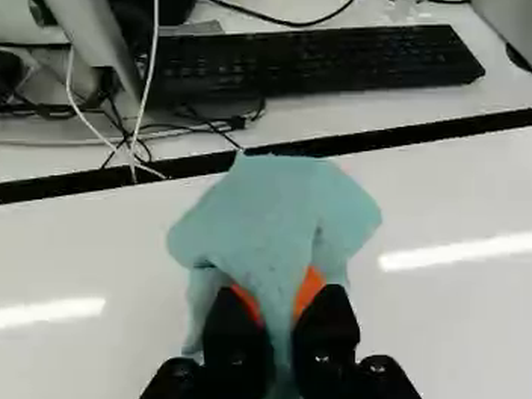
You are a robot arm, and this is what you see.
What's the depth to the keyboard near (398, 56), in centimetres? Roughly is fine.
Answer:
It's 48 cm away.
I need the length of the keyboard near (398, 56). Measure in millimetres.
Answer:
Somewhere around 421 mm.
